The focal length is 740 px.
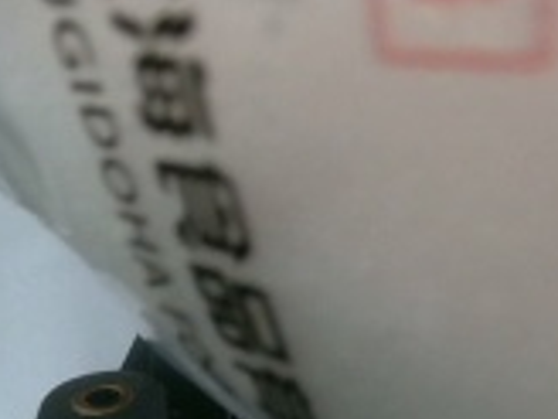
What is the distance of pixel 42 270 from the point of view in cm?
22.0

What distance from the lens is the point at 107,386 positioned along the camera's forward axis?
0.088 meters

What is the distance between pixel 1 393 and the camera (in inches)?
7.77

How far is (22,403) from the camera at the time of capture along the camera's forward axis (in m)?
0.193

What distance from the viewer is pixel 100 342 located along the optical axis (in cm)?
19.7

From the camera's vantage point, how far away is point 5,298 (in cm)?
21.8

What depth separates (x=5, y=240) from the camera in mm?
234

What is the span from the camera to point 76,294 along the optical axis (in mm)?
210
